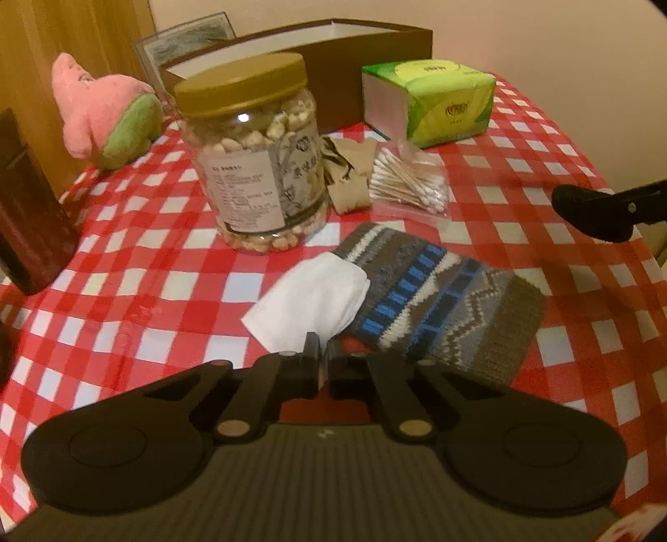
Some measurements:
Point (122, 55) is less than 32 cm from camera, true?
No.
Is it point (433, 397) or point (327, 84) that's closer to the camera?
point (433, 397)
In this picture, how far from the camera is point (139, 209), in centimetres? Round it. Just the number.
30
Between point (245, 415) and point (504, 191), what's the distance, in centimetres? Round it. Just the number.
30
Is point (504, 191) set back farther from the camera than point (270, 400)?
Yes.
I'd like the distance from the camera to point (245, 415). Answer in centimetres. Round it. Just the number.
6
